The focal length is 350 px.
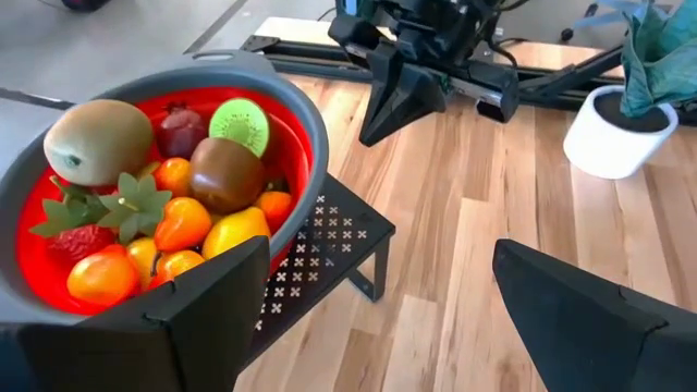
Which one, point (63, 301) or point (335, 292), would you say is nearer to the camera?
point (63, 301)

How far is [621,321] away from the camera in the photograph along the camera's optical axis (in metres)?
0.062

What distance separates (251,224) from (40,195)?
0.136m

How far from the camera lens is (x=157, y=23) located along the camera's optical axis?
2.610 metres

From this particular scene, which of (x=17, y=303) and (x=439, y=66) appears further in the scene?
(x=439, y=66)

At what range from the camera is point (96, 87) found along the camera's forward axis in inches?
83.58

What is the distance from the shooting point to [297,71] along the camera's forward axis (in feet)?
2.056

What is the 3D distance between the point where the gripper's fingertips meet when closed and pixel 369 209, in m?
0.172

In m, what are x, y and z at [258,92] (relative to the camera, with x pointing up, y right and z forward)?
(0.081, -0.070, 0.266)

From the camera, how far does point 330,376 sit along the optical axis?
0.332 m

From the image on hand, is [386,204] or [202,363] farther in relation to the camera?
[386,204]

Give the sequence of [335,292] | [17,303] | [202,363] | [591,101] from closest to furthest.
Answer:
[202,363], [17,303], [335,292], [591,101]

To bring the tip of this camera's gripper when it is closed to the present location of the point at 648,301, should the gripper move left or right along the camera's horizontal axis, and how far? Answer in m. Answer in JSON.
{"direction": "right", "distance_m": 0.047}

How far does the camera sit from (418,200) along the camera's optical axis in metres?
0.451

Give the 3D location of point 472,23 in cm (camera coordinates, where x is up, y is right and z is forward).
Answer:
(15.1, 10.4, 30.0)

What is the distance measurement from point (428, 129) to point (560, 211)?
0.211m

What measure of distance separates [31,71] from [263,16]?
1553 millimetres

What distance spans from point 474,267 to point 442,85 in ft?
0.671

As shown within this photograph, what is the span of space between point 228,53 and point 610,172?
0.468 meters

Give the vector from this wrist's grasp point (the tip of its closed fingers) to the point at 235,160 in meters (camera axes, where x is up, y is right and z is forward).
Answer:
(0.044, -0.084, 0.116)

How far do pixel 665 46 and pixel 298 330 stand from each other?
1.522 feet

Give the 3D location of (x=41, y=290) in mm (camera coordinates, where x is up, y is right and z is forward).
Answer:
(-49, -165, 186)

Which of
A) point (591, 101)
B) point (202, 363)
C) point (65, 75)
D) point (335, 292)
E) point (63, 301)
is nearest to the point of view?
point (202, 363)

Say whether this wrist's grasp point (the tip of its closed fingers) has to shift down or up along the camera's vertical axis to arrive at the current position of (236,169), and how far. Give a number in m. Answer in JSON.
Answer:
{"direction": "up", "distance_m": 0.038}

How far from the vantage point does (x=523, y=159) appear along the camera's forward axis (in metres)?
0.483

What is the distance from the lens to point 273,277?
0.249 metres

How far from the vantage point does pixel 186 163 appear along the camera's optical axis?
243mm
